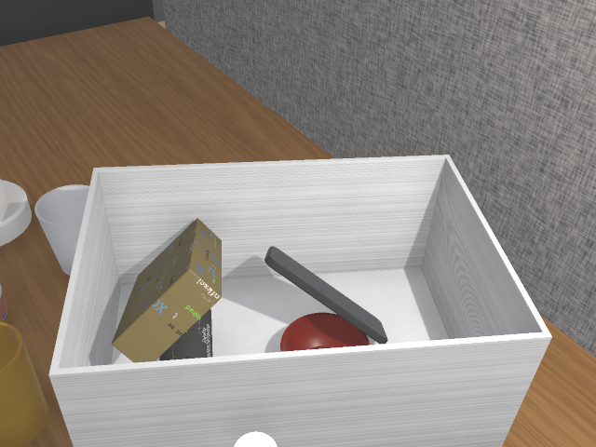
range to the phone at (325, 294): 64.5cm
depth separation the box at (171, 294) to the spot at (216, 139): 48.9cm
depth to the spot at (288, 366): 47.1cm
